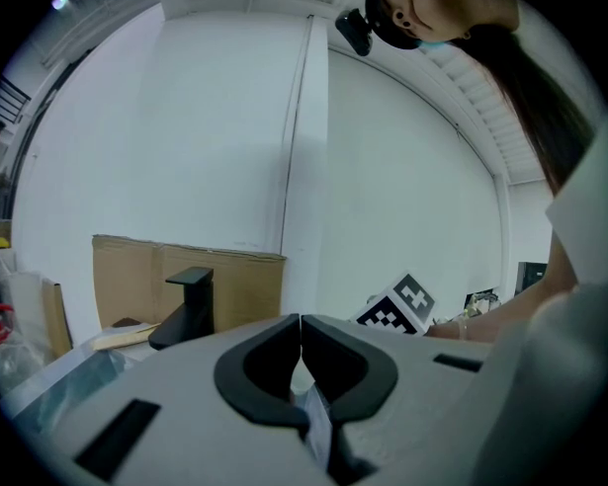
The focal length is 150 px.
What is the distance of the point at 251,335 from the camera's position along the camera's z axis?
0.072 m

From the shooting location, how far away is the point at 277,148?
38.0 centimetres

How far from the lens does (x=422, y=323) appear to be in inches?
4.92

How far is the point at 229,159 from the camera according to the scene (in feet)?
1.144

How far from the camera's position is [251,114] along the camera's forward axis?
0.362 m

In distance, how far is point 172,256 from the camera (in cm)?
28.6

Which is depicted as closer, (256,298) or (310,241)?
(256,298)

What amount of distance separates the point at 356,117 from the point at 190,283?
3.486 ft

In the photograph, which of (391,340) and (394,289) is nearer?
(391,340)

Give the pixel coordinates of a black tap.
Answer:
(186,306)

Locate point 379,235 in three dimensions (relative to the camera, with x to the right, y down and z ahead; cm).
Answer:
(37.3, -3.7, 69.8)

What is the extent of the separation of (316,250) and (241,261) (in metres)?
0.183

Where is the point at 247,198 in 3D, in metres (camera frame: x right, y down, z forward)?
(-0.145, -0.116, 0.361)

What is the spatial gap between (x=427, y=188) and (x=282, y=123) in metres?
1.019

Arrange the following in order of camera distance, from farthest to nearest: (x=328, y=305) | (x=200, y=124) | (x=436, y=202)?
1. (x=436, y=202)
2. (x=328, y=305)
3. (x=200, y=124)

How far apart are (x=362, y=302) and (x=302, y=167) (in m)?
0.633

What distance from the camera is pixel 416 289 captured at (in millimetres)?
160

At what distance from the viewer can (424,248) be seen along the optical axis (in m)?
0.797
